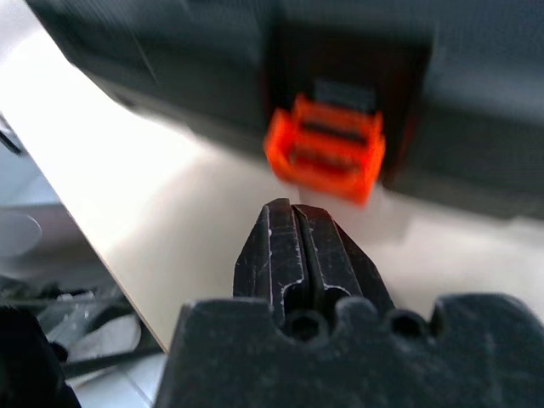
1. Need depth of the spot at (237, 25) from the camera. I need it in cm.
Estimated at 8.1 centimeters.
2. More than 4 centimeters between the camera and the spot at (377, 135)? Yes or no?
Yes
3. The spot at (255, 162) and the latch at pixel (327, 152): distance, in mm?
Somewhere around 52 millimeters.
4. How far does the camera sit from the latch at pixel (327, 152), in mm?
86 millimeters or so.
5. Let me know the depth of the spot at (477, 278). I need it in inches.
Maybe 4.1 inches.
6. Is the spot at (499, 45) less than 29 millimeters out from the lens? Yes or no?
No
